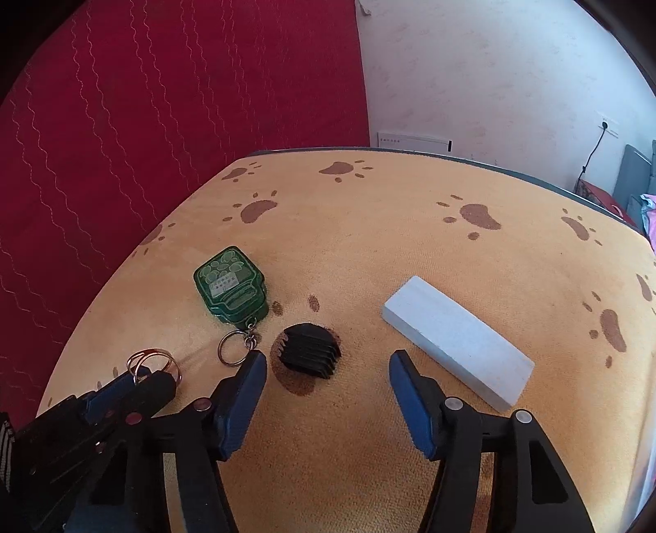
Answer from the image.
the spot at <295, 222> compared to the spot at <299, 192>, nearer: The spot at <295, 222>
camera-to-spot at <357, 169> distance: 28 cm
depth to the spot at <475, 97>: 82 cm
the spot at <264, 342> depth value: 15 cm
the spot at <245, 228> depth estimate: 23 cm
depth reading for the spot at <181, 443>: 5 cm
